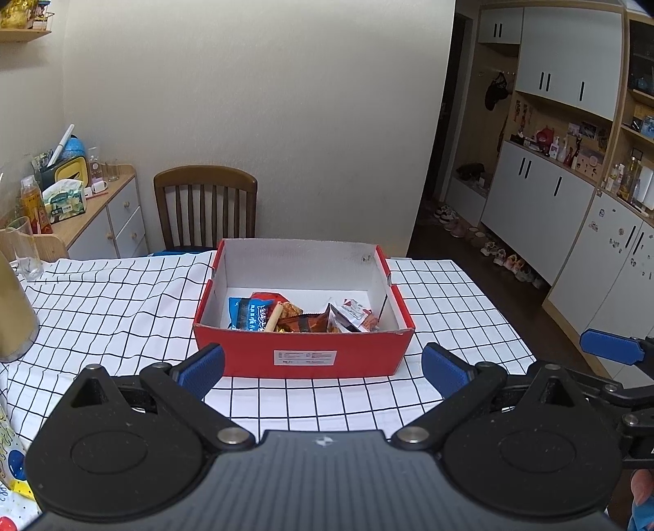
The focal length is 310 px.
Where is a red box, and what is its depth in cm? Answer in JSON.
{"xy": [305, 360], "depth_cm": 39.0}
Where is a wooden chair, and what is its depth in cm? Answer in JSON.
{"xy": [205, 206], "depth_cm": 119.5}
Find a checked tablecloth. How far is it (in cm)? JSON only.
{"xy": [123, 311], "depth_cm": 47.5}
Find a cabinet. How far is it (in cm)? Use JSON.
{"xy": [102, 213], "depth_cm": 77.7}
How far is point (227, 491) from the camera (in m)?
0.042
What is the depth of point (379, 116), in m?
1.127
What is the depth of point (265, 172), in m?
1.188
